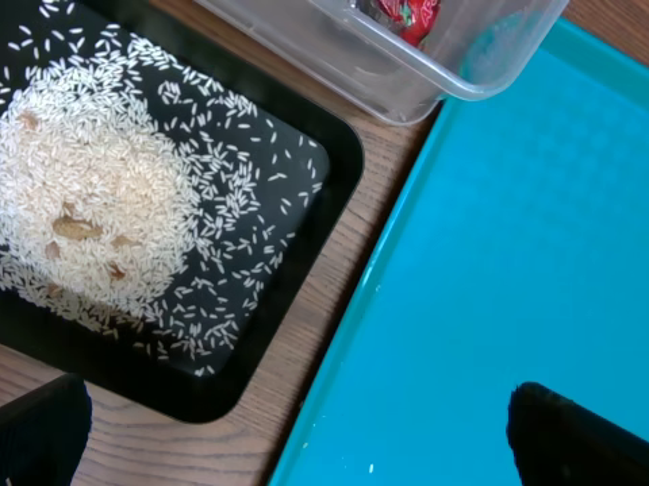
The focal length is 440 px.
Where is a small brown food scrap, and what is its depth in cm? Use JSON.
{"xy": [73, 228], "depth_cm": 25.2}
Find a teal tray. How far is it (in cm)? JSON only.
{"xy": [548, 278], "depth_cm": 30.1}
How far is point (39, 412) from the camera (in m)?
0.077
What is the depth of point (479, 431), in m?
0.309
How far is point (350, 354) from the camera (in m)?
0.288
